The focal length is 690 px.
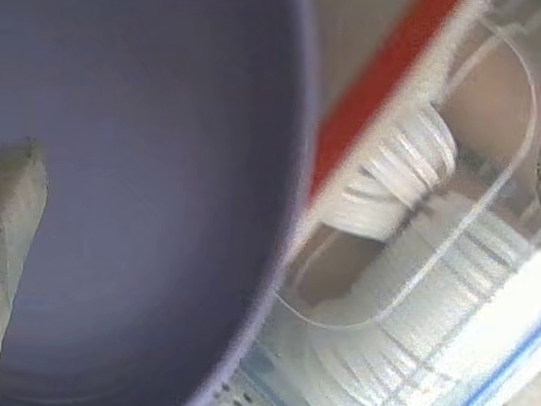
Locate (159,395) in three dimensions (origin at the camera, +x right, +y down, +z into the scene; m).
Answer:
(-0.027, 0.046, 0.163)

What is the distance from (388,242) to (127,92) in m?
0.234

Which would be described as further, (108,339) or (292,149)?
(108,339)

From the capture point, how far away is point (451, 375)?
355 millimetres

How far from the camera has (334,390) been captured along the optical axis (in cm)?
38.8

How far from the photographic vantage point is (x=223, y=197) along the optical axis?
0.534 feet

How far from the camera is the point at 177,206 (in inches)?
6.78

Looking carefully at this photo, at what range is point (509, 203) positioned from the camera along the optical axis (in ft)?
1.165

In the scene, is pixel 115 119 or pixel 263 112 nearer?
pixel 263 112

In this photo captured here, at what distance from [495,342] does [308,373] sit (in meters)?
0.107

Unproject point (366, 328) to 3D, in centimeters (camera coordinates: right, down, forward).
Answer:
(5.3, 6.9, 38.0)

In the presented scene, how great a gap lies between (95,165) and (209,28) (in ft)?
0.174

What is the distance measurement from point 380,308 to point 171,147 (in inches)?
9.18

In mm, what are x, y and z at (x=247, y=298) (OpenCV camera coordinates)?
(-5, 22, 154)

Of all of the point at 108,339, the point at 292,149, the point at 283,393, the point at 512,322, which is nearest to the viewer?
the point at 292,149

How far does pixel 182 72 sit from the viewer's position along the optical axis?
0.170m

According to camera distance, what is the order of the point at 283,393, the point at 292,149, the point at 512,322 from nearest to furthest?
the point at 292,149, the point at 512,322, the point at 283,393

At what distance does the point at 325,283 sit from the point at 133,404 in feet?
0.791

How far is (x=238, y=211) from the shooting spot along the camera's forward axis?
15.9 centimetres

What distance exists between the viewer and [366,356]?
1.240 feet

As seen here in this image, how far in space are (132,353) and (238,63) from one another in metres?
0.078

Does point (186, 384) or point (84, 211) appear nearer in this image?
point (186, 384)

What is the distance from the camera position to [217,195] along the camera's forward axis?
16.4 centimetres
